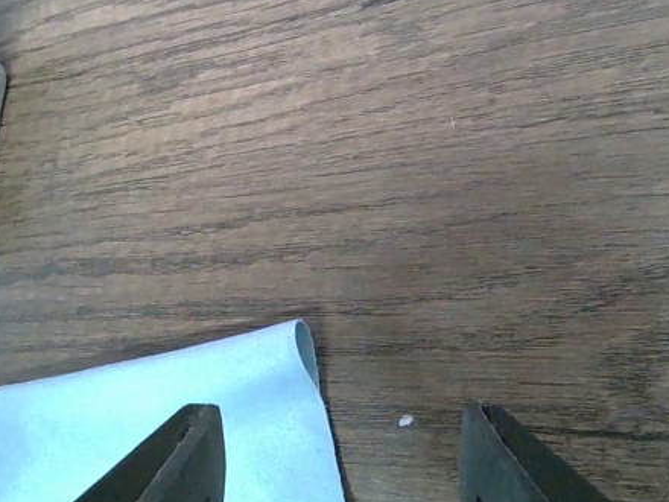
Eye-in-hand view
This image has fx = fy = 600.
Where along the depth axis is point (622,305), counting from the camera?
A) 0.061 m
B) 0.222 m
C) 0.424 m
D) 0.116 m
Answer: D)
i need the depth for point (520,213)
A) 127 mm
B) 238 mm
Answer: A)
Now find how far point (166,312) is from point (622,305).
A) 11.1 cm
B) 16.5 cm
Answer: A)
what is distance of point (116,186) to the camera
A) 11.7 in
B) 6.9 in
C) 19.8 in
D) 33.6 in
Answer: B)
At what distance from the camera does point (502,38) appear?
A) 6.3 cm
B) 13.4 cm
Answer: B)
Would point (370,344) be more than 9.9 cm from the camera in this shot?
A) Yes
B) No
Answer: A)
